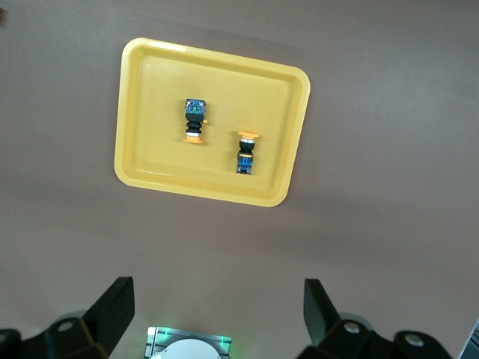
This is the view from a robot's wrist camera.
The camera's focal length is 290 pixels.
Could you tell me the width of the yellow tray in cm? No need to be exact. Somewhere near 33 centimetres.
